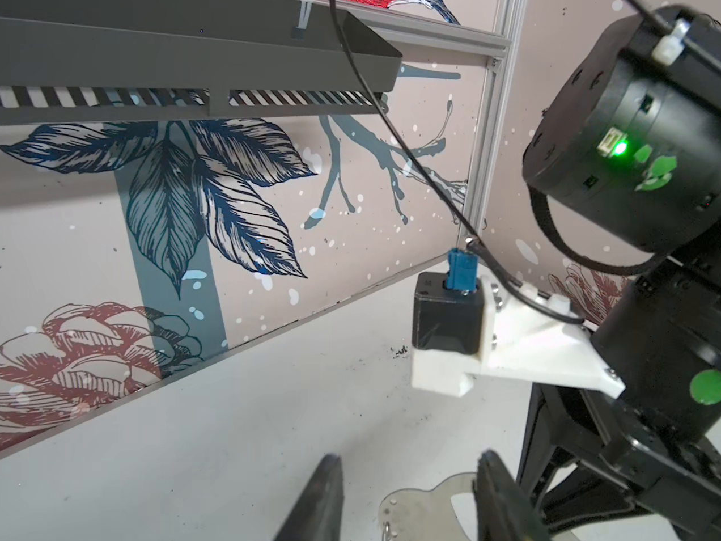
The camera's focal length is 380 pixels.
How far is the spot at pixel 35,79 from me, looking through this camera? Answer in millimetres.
Looks like 247 millimetres.
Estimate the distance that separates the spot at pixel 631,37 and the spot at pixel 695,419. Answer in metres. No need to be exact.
They're about 0.14 metres apart.
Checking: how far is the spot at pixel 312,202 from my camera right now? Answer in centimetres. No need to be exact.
61 centimetres from the camera.
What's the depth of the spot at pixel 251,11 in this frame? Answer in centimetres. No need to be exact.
I'd say 40 centimetres.
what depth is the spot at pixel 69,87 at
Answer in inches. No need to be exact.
Somewhere near 10 inches.
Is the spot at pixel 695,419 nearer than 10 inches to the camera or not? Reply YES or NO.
YES
